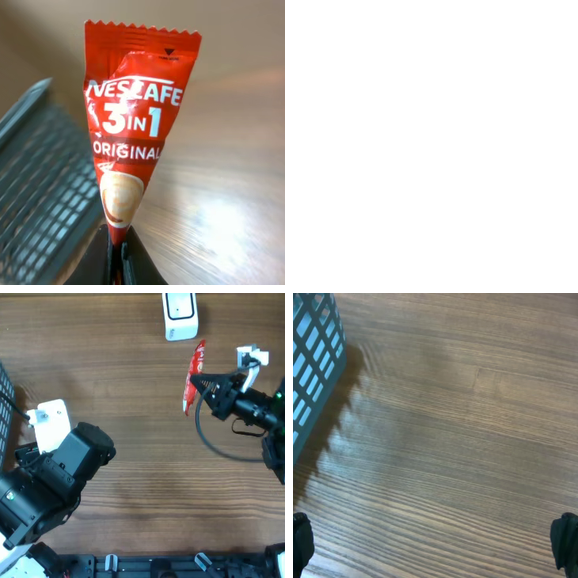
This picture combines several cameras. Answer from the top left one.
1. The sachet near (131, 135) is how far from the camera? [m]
Depth: 0.076 m.
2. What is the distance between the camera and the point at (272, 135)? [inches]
It's 16.3 in away.
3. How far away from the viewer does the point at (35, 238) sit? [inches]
19.4 in from the camera.
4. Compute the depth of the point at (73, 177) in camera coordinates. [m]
Roughly 0.522 m.
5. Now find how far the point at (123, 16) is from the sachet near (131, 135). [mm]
Approximately 614 mm.
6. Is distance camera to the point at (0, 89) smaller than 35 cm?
no
